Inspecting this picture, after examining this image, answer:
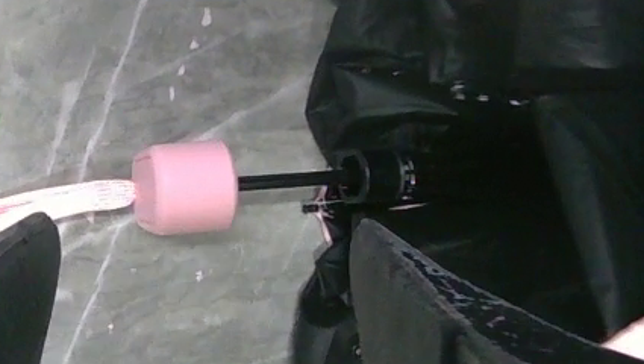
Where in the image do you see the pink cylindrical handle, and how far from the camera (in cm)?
(184, 187), 21.6 cm

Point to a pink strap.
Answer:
[6,213]

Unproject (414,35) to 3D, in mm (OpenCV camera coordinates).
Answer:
(31, -50, 229)

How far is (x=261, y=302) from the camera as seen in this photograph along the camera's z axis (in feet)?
0.87

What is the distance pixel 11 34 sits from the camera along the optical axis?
8.22 inches

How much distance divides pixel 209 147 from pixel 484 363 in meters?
0.16

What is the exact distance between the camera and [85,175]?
0.748ft

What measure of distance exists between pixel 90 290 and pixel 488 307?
17.7 centimetres

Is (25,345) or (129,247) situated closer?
(25,345)

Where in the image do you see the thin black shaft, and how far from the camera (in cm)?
[287, 182], 25.7 cm

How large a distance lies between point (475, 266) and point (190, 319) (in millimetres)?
108

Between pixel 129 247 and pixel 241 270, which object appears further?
pixel 241 270

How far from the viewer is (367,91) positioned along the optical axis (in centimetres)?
23.6

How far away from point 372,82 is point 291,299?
0.10 m

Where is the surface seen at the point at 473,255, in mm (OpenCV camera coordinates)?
(53, 26, 245)

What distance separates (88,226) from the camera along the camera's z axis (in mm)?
232

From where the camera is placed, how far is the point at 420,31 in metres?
0.23

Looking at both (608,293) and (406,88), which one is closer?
(608,293)

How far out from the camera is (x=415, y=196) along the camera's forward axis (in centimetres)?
24.3

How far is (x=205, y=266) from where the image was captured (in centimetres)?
25.3
